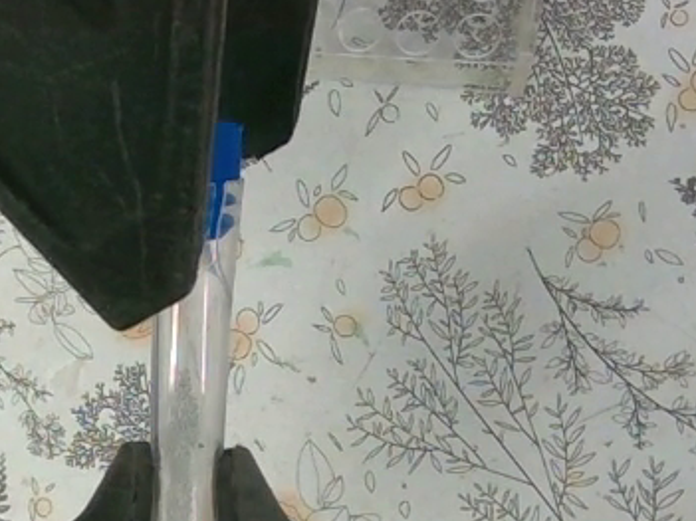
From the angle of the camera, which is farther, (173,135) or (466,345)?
(466,345)

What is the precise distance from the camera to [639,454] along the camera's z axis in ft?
1.002

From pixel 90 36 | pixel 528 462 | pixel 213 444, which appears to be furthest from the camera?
pixel 528 462

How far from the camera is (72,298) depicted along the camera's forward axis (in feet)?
1.092

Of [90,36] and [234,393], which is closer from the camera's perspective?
[90,36]

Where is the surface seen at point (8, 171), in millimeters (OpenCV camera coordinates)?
(-37, -10, 90)

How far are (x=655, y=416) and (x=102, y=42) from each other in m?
0.268

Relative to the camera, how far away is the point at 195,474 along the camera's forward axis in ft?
0.409

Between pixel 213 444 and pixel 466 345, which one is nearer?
pixel 213 444

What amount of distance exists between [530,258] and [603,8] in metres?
0.091

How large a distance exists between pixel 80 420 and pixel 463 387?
0.483 feet

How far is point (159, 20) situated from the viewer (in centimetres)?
8.1

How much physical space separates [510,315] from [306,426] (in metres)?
0.083

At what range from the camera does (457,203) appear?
32.4 cm

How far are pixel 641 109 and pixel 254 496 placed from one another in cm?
25.3

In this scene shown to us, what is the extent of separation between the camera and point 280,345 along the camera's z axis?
0.322 m

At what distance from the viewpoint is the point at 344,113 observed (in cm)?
33.3

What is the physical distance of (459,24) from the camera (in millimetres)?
333

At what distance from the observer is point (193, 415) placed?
0.138 metres

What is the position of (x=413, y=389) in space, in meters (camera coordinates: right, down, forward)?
(0.022, 0.047, 0.316)

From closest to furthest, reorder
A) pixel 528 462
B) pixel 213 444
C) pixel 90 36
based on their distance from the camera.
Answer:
1. pixel 90 36
2. pixel 213 444
3. pixel 528 462

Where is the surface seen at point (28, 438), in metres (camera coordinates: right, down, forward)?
(-0.129, 0.072, 0.326)
